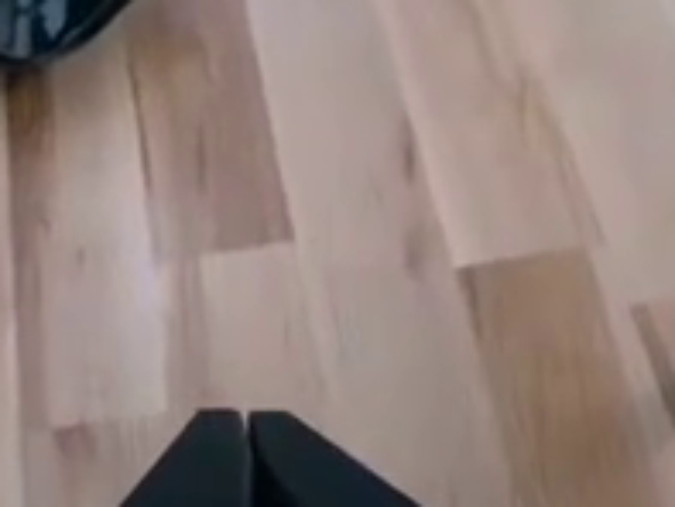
Relative to the camera, the point at column 501, row 354 sits at a depth of 32 centimeters.
By my estimate, the point at column 382, row 111 is 36 centimeters from the camera.
Straight-line distance, the point at column 501, row 354 to the point at column 15, row 22: 19 centimeters.
The actual distance between the point at column 522, row 190 and the point at column 224, row 152 is close to 9 centimeters.
From the viewpoint of this photo, the point at column 406, row 210 is 34 centimeters away.
